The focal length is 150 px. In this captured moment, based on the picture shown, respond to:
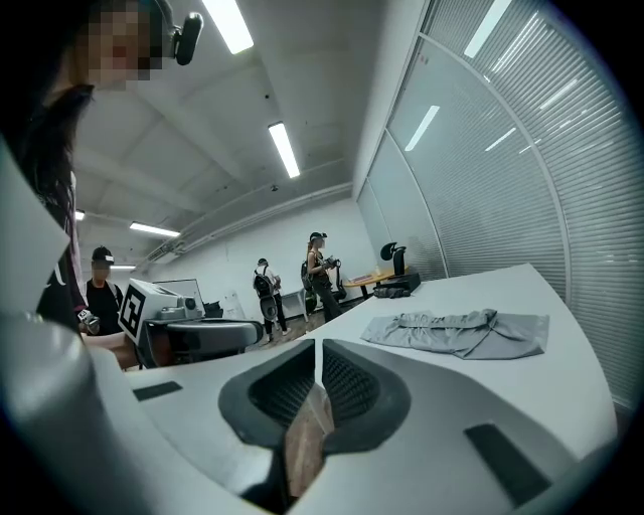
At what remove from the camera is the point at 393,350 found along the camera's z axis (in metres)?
0.399

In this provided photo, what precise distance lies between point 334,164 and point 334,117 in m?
1.152

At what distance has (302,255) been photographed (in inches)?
138.43

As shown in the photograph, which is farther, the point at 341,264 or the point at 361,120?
the point at 341,264

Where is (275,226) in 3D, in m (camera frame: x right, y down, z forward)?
(-1.164, -0.800, 3.632)

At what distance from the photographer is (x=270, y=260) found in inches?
140.09

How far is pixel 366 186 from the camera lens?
2.605 meters

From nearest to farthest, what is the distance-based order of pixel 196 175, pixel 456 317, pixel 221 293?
pixel 456 317, pixel 196 175, pixel 221 293

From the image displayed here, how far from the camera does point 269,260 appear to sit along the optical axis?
3560 mm

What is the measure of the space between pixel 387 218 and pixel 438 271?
1.153m

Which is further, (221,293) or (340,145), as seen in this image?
(221,293)

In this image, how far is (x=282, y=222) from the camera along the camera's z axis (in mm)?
3631

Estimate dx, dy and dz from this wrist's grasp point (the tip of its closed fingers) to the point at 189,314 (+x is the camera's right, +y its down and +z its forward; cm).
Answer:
(-18.2, 2.6, 6.3)

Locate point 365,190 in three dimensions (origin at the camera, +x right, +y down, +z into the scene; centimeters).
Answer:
(83.6, -131.7, 271.8)

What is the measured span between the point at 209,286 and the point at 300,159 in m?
4.002

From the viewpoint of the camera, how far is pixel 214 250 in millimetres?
3681

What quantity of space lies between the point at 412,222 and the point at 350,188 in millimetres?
2121

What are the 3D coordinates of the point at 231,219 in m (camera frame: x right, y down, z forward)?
(-2.431, -1.060, 3.685)

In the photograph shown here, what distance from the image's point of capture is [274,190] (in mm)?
2790

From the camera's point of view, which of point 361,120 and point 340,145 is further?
point 340,145

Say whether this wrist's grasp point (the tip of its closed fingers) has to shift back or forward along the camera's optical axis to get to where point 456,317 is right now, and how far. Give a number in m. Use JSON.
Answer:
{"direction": "forward", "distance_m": 0.280}

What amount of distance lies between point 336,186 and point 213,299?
4.249m

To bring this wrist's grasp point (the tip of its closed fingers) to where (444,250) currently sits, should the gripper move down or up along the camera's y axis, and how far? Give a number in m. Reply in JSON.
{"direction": "up", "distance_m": 0.133}

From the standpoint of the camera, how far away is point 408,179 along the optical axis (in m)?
1.441

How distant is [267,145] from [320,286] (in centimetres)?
283.1

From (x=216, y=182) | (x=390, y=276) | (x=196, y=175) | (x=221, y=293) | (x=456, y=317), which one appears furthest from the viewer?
(x=221, y=293)

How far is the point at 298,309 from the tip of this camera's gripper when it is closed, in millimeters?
3522
